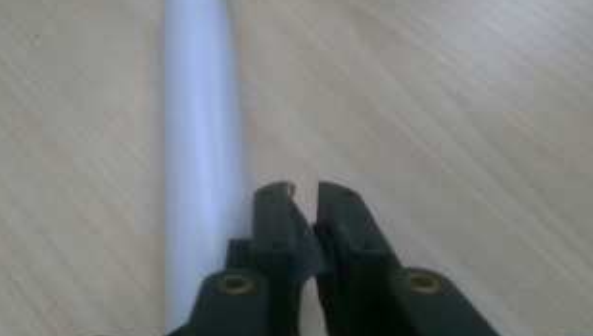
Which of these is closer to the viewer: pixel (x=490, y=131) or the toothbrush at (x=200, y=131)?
toothbrush at (x=200, y=131)
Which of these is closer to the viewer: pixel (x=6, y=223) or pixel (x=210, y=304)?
pixel (x=210, y=304)
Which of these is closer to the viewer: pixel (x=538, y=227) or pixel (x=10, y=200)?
pixel (x=10, y=200)
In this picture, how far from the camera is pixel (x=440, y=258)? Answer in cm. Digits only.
13
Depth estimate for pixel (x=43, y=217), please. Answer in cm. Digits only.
12
